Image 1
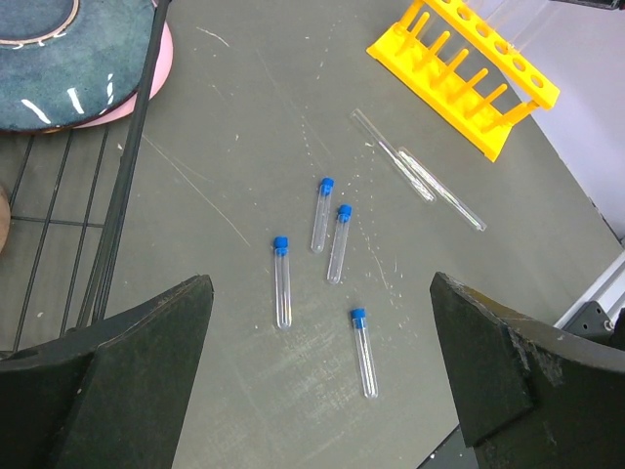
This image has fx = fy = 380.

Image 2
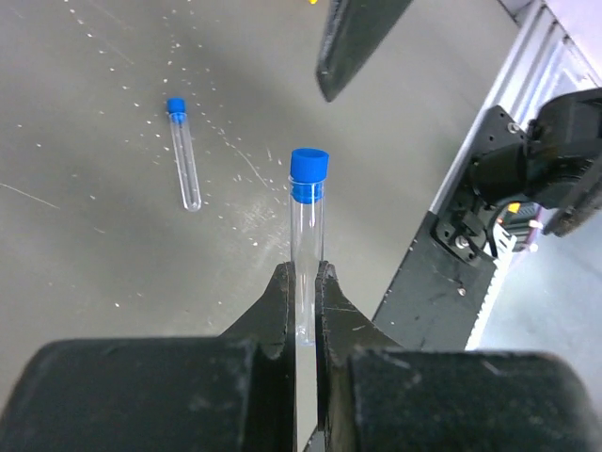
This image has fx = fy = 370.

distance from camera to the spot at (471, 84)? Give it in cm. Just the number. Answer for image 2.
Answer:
44.4
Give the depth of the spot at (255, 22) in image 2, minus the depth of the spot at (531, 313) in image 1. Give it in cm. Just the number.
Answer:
-14.5
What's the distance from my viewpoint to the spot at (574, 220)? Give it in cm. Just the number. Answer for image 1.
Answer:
56.9
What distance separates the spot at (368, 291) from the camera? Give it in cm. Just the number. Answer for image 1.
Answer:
40.0
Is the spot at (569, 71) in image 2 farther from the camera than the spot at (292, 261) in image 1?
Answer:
Yes
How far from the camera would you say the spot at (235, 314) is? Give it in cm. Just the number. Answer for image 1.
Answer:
34.3
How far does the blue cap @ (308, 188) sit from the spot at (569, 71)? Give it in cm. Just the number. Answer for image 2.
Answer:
60.4
